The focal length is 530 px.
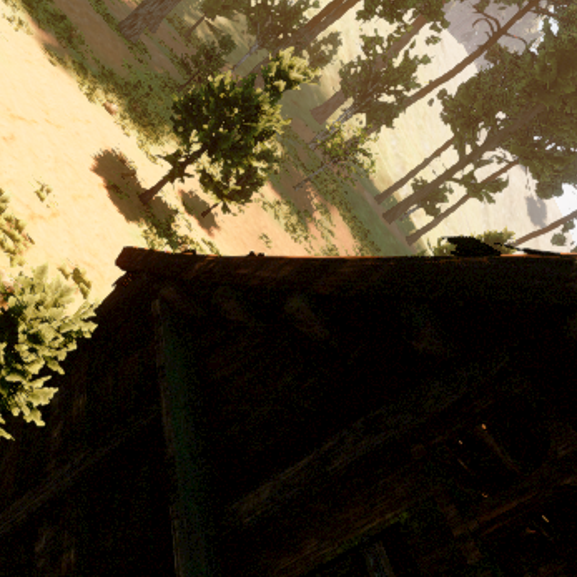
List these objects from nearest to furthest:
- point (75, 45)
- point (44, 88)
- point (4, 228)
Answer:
point (4, 228), point (44, 88), point (75, 45)

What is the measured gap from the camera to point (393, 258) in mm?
3856

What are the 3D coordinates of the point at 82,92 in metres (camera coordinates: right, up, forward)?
(-6.92, 6.59, 16.70)

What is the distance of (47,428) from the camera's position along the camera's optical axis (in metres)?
5.78

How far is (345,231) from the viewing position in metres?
35.7

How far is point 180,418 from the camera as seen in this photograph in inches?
179

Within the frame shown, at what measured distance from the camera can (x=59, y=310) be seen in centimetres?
426

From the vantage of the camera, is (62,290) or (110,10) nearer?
(62,290)

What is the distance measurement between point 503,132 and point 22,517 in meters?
43.2

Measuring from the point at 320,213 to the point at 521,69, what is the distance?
2062 centimetres

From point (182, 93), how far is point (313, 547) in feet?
79.9

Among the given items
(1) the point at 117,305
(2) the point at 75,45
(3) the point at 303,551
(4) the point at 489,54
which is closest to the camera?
(3) the point at 303,551

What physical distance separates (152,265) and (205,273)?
1.02 meters

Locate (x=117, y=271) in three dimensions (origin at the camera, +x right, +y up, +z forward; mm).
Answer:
(-3855, 411, 11583)

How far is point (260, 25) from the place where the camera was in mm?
32486

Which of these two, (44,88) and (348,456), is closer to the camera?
(348,456)

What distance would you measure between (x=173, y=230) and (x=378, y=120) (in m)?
23.9

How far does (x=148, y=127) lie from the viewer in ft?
68.1

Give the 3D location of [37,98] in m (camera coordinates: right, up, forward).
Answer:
(-6.83, 5.16, 13.46)

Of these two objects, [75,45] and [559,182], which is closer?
[75,45]

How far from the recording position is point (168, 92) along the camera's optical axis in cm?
2362

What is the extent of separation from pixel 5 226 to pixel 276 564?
285 inches

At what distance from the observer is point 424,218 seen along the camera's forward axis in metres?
60.5
